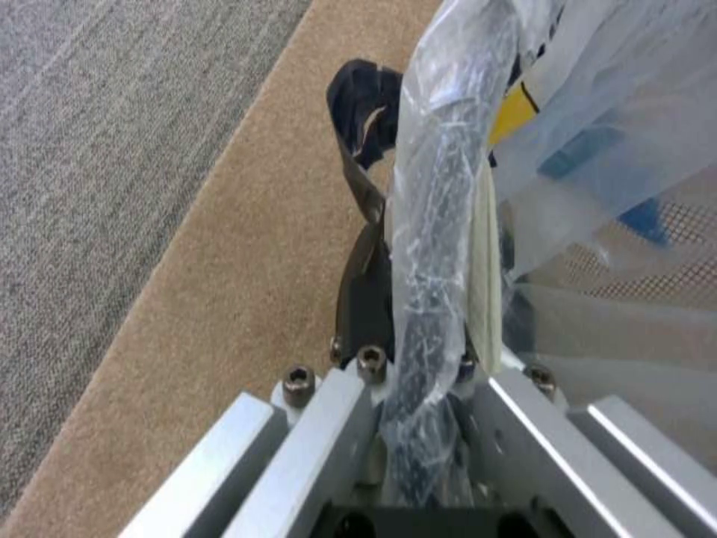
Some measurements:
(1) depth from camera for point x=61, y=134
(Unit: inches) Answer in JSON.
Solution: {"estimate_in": 17.1}
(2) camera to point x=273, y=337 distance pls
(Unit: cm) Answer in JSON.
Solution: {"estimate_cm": 36.8}
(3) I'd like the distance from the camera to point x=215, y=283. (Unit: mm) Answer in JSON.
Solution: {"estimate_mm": 382}
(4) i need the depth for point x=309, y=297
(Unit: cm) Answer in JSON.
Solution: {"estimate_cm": 38.2}
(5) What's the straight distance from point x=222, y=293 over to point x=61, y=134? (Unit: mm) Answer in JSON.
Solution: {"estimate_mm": 266}
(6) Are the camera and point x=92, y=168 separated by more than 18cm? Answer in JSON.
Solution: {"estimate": true}
